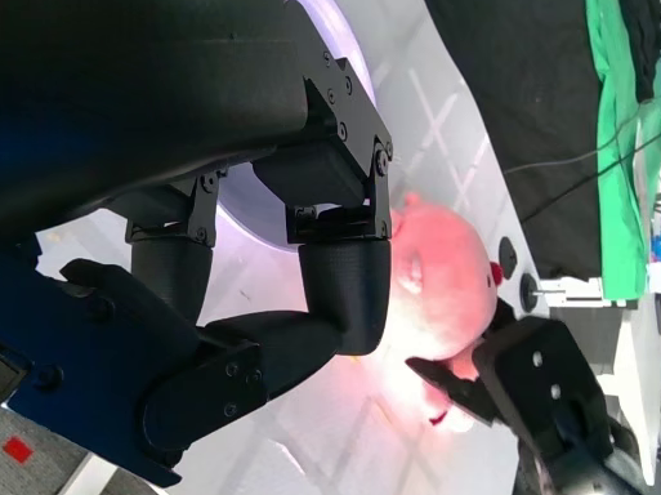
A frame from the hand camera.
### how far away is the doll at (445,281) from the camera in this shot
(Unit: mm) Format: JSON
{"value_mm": 363}

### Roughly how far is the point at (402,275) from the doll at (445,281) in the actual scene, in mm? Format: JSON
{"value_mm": 30}

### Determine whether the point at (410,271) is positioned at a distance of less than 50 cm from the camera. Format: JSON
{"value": true}

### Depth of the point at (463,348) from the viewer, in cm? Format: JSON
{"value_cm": 38.3}

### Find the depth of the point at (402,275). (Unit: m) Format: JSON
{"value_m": 0.366}

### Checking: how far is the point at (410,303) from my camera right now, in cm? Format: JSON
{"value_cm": 37.0}

